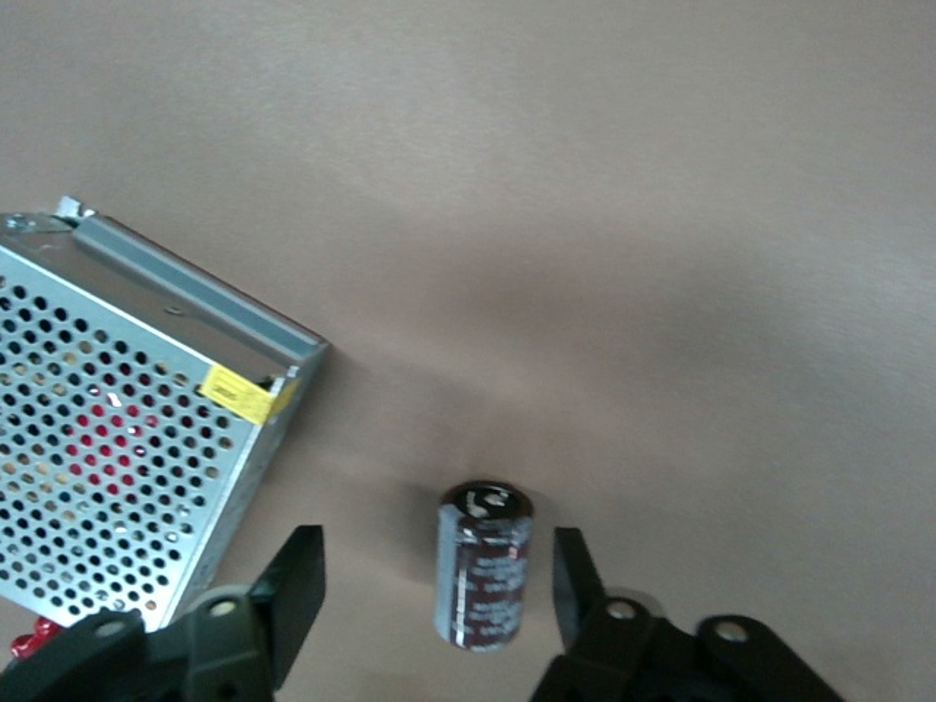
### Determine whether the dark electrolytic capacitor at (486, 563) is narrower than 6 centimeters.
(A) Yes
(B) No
A

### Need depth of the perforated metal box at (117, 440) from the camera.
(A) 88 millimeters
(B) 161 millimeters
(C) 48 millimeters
B

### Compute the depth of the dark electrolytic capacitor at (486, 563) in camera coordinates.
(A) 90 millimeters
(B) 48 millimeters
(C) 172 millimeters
C

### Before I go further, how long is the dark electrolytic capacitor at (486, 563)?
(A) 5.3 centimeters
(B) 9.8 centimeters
A

